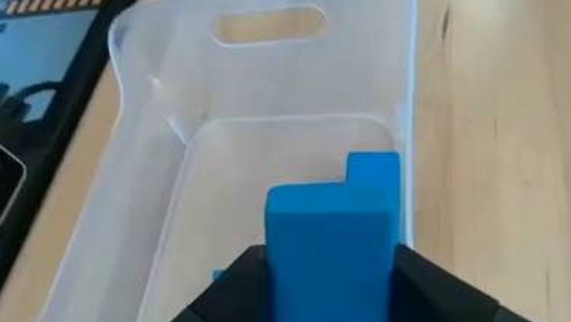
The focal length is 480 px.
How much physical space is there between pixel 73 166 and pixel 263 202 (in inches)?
5.18

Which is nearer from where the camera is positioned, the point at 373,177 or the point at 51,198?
the point at 373,177

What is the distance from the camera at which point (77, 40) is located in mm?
372

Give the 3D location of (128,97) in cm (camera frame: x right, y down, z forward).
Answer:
(-7.9, -3.2, 24.7)

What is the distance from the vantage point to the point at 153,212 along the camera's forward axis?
0.870ft

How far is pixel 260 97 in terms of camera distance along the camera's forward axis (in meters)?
0.289

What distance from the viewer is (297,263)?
0.297ft

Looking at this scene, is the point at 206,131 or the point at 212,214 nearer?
the point at 212,214

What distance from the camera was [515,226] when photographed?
214mm

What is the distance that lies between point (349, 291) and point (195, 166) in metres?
0.198

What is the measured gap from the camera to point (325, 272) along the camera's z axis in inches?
3.57

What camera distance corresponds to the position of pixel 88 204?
0.266 meters

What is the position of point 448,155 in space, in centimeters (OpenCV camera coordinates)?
(8.1, -0.3, 24.3)

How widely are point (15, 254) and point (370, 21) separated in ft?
0.760

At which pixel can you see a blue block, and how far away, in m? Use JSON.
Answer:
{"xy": [327, 270], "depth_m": 0.091}

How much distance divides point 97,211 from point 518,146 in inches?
8.89

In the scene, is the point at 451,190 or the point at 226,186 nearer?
the point at 451,190

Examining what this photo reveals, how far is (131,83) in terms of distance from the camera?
0.245 meters
